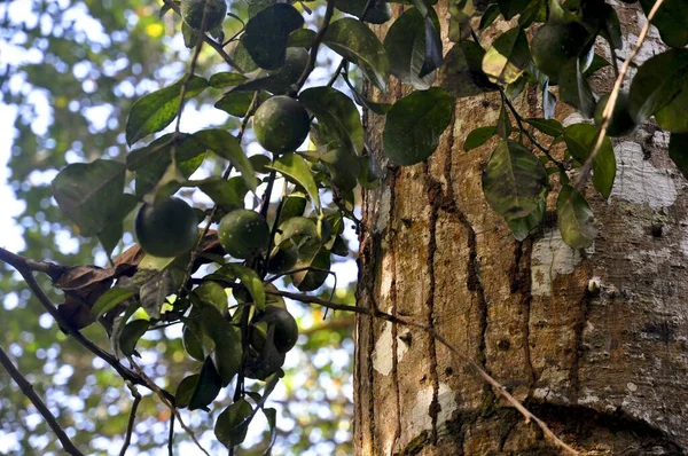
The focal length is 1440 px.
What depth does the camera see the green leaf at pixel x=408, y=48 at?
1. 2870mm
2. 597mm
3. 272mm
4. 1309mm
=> 4
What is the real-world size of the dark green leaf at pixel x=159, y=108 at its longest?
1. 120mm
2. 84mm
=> 2
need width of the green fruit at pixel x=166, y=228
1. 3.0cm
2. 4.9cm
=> 2
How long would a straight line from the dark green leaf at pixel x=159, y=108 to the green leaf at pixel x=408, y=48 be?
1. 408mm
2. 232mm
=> 2
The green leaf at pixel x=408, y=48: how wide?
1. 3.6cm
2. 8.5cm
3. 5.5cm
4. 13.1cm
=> 1
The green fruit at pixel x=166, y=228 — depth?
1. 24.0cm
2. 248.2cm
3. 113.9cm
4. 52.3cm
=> 3
